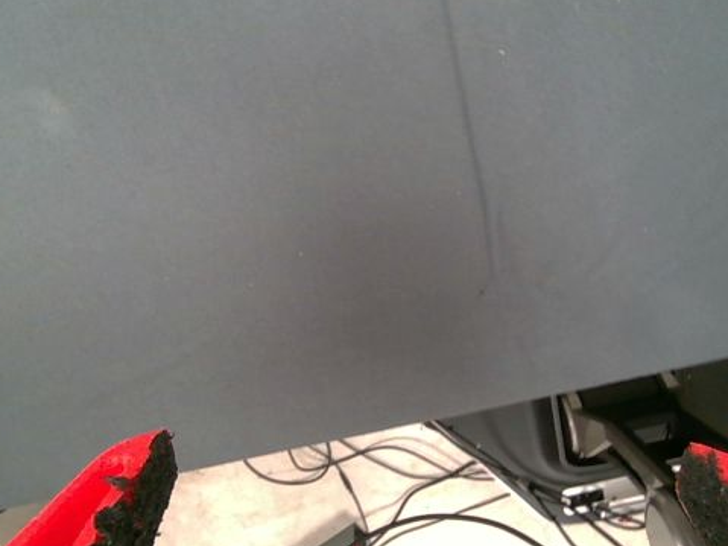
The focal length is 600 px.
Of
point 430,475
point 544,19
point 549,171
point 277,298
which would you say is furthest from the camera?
point 430,475

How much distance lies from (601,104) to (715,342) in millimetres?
143

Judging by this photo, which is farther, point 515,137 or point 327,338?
point 327,338

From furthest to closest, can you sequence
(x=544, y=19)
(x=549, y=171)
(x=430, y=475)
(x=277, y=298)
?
1. (x=430, y=475)
2. (x=277, y=298)
3. (x=549, y=171)
4. (x=544, y=19)

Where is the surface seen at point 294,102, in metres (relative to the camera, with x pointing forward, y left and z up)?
(0.263, 0.030, 0.073)

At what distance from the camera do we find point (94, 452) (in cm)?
32.5

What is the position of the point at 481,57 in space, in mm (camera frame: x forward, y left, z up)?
(258, -50, 91)

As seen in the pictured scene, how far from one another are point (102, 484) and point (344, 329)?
0.224 meters

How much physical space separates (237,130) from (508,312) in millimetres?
156

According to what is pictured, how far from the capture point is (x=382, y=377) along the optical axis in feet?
1.018

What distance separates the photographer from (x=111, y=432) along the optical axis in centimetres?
32.0

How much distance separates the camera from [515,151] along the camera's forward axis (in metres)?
0.271

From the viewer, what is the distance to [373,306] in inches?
11.69

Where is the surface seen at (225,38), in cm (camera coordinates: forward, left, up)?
(25.4, 5.7, 9.7)

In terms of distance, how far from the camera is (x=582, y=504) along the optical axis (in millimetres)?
1030

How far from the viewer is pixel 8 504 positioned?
13.20 inches

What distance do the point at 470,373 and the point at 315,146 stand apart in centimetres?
14.0

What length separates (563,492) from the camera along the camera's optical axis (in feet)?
3.333

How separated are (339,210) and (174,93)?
8.7cm

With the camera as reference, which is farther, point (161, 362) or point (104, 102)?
point (161, 362)

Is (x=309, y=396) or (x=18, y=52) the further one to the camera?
(x=309, y=396)

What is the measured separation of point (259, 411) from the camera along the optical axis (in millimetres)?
317

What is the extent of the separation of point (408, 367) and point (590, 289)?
0.100 metres
